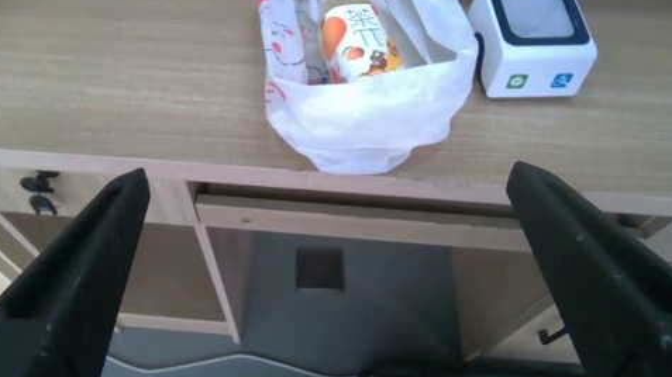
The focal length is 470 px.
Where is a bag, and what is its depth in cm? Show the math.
Pixel: (368, 107)
Endpoints: (265, 56), (476, 56)
Apparent size = 476 − 265 = 211 px
True size ≈ 17.5 cm
Depth = focal length × true size ÷ apparent size = 470 × 17.5 ÷ 211 = 39.0 cm
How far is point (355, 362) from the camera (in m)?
1.02
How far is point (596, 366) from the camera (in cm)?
9.2
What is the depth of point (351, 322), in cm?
106.4
